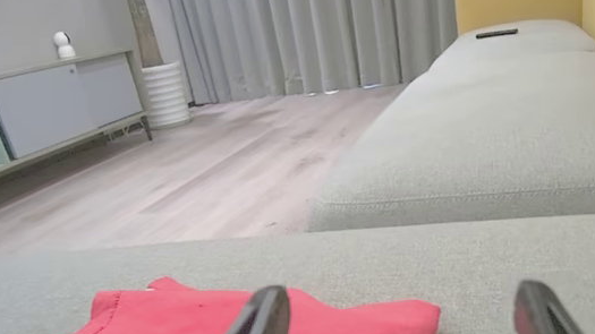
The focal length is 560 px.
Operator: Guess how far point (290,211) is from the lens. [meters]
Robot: 1.770 meters
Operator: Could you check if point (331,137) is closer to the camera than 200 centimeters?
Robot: no
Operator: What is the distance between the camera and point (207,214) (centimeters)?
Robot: 188.8 centimeters
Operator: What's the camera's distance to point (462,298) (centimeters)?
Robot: 33.4 centimeters
